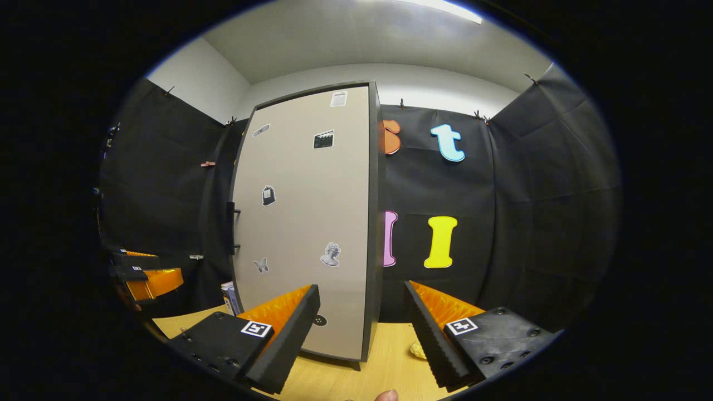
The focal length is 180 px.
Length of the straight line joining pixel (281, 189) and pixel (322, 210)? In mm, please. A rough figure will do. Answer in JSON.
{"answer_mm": 104}
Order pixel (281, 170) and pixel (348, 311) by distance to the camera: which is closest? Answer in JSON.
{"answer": "pixel (348, 311)"}
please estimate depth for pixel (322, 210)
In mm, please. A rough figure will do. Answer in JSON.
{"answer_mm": 320}
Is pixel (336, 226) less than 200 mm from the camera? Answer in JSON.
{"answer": false}
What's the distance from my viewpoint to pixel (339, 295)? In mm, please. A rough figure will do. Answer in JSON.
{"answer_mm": 301}
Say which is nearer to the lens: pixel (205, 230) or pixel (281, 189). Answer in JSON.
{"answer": "pixel (281, 189)"}
